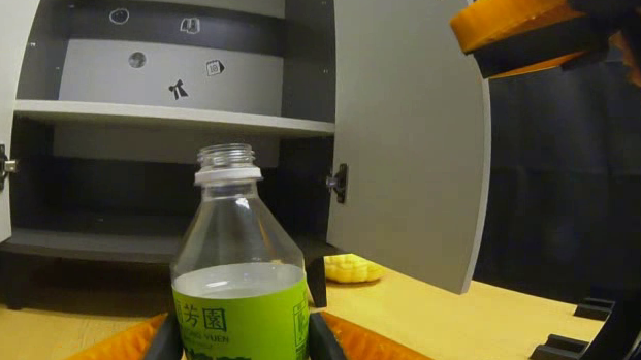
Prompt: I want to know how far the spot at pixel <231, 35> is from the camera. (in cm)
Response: 67.1 cm.

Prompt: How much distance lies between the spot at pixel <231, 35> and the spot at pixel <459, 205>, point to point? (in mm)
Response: 634 mm.

